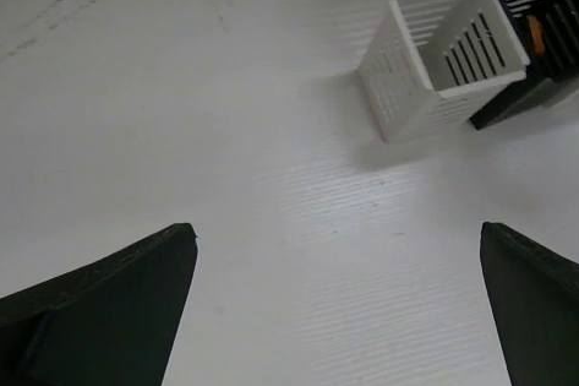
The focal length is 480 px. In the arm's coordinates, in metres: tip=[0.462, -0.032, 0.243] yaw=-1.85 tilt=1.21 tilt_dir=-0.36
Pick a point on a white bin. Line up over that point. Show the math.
White bin: pixel (446, 50)
Going straight down, the gripper lands at: (282, 294)
Error right in the image ≈ 0.131 m
Error up in the image ≈ 0.205 m
Image right, in the arm's axes = (cos(yaw), sin(yaw)) = (cos(-1.85), sin(-1.85)) = (-0.276, -0.961)
Image up, in the arm's axes = (-sin(yaw), cos(yaw)) = (0.961, -0.276)
Move = error right × image right + error up × image up = 0.131 × (-0.276, -0.961) + 0.205 × (0.961, -0.276) = (0.161, -0.182) m
Target = tip + move = (0.462, -0.032) + (0.161, -0.182) = (0.623, -0.214) m
Length of the move = √(0.161² + (-0.182)²) = 0.243 m
Lined up before moving (within 0.02 m)? 0.243 ≥ 0.02, so no
